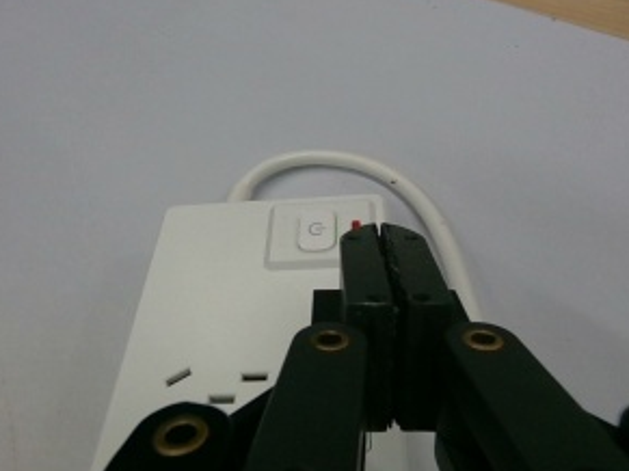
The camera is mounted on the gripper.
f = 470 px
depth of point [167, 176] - 0.233 metres
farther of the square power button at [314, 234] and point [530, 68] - point [530, 68]
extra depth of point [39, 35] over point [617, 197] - 0.152 metres
